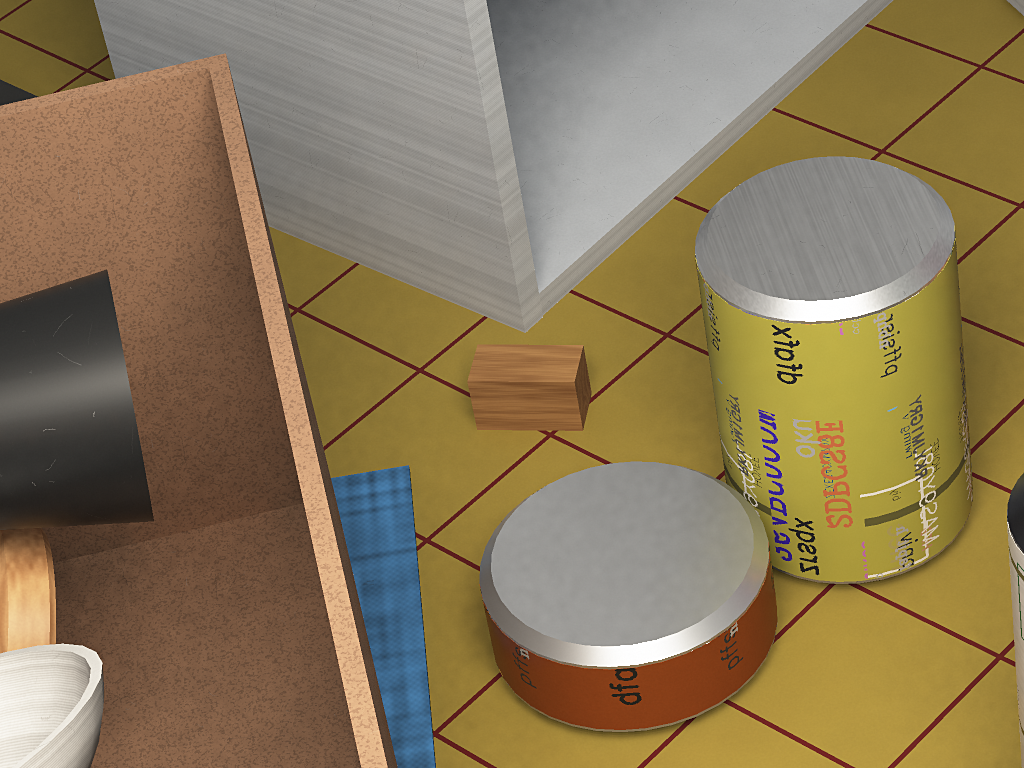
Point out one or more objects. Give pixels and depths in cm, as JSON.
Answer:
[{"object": "block", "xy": [530, 387], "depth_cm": 100.5}]

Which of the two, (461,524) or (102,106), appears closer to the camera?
(102,106)

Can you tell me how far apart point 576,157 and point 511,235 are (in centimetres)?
8.8

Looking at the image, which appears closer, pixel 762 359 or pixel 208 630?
pixel 762 359

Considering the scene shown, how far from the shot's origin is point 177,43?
42.88 inches

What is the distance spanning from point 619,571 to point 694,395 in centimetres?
12.2

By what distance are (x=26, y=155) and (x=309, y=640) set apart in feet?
0.56

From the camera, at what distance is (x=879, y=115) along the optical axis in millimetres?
1118

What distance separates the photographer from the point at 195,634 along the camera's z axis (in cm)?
96.0

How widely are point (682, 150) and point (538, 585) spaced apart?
0.795 feet

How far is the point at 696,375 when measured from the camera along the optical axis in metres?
1.03

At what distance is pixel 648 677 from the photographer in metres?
0.89

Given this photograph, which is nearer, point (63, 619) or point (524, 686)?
point (524, 686)

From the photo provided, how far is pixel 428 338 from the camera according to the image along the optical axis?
1061 millimetres

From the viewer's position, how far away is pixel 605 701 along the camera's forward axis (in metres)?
0.90

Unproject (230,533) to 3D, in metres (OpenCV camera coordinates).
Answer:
(-0.088, 0.047, 0.993)

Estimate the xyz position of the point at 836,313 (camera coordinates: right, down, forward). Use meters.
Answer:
(0.090, -0.019, 0.872)

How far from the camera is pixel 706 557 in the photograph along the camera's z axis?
911 millimetres
